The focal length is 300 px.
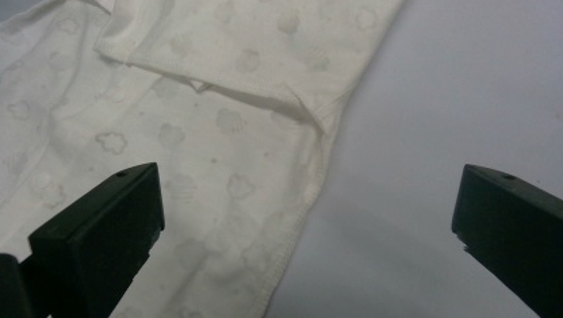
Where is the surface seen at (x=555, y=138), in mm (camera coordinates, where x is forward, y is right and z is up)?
(148, 138, 10)

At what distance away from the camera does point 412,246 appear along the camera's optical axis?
0.140 m

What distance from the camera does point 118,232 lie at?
69 millimetres

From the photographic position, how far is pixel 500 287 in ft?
0.428

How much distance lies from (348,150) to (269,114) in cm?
4.8

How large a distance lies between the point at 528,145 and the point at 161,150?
194 millimetres

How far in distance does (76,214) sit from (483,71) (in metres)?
0.198

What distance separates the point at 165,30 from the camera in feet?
0.620

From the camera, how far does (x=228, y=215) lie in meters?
0.151

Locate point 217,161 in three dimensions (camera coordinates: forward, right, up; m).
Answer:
(0.162, -0.035, -0.001)

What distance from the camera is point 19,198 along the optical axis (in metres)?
0.165

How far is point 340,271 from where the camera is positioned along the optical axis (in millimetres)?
140

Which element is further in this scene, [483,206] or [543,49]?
[543,49]

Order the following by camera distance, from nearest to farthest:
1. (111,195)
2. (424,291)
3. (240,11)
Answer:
(111,195) < (424,291) < (240,11)

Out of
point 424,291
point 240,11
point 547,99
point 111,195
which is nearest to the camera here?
point 111,195

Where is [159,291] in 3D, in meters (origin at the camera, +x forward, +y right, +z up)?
(0.143, -0.060, -0.065)

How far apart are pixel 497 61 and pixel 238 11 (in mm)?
156

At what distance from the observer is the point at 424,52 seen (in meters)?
0.172

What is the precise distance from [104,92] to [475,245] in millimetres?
205

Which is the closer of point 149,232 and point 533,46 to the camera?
point 149,232

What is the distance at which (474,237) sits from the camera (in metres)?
0.084

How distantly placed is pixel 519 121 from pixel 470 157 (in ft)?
0.111
